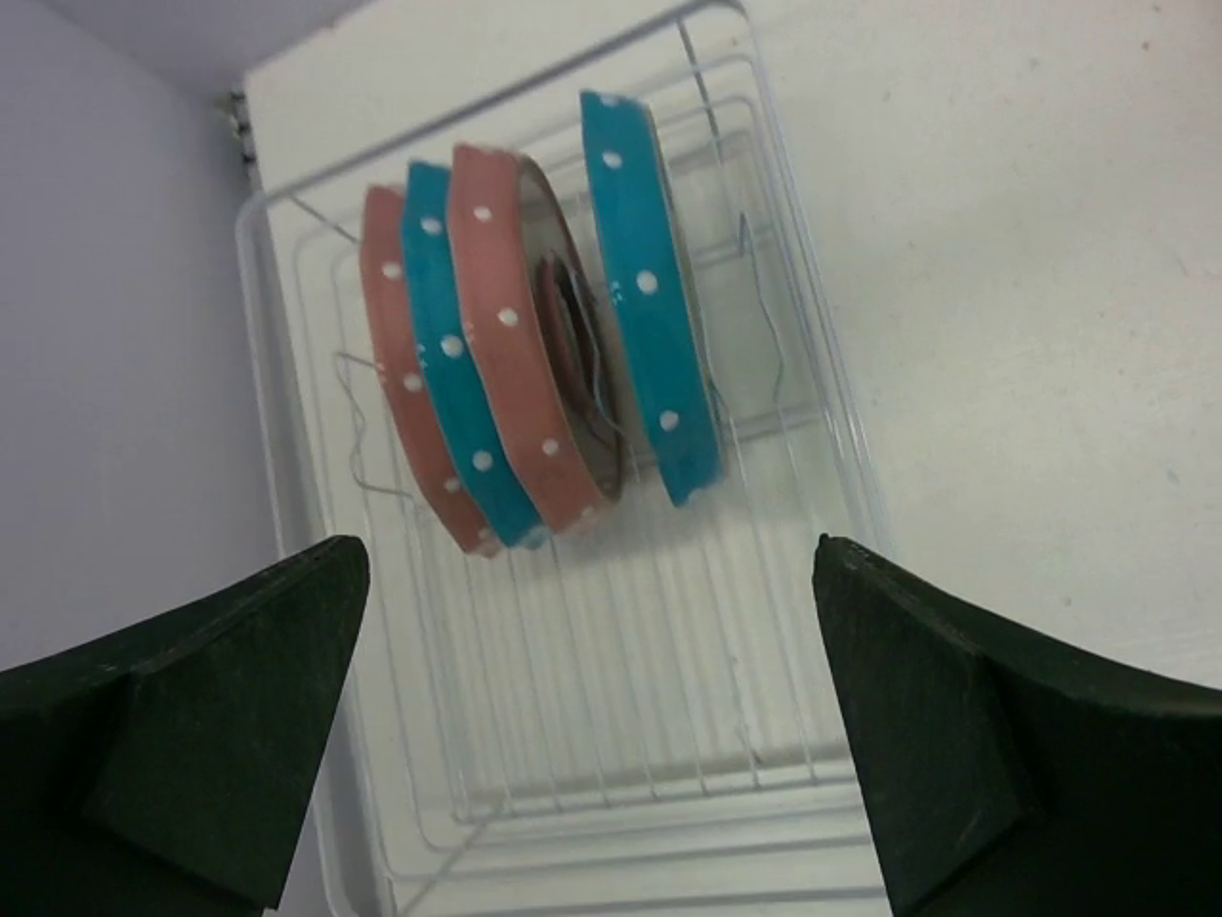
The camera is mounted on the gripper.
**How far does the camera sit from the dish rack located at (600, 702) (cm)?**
44.5

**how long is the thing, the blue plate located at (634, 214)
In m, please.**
0.156

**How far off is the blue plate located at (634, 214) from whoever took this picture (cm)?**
25.9

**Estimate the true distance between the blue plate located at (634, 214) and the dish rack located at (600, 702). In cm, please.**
29.4

